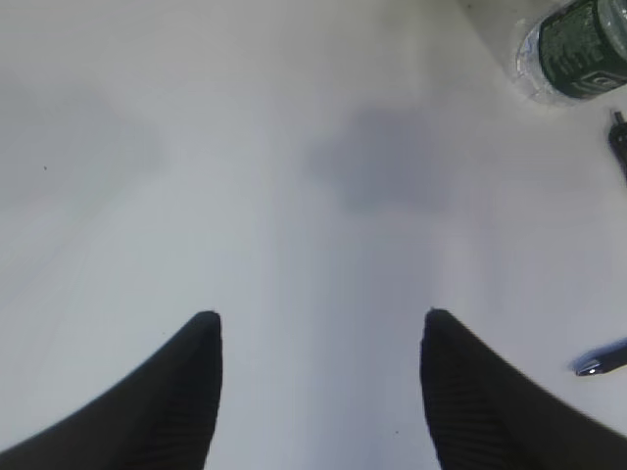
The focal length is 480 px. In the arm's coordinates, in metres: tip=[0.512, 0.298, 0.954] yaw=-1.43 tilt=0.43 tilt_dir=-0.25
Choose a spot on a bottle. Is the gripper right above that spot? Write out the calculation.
Bottle: pixel (578, 48)
Where the gripper would land: (270, 277)
Offset right in the image ~ 0.161 m
Offset up in the image ~ 0.129 m
Image right, in the arm's axes = (cos(yaw), sin(yaw)) = (cos(-1.43), sin(-1.43)) = (0.140, -0.990)
Image up, in the arm's axes = (-sin(yaw), cos(yaw)) = (0.990, 0.140)
Move = offset right * image right + offset up * image up = 0.161 * (0.140, -0.990) + 0.129 * (0.990, 0.140) = (0.150, -0.141) m
Target = tip + move = (0.512, 0.298) + (0.150, -0.141) = (0.662, 0.157) m
Distance to move = sqrt(0.150**2 + (-0.141)**2) = 0.206 m
Lined up (within 0.02 m)? 0.206 >= 0.02, so no
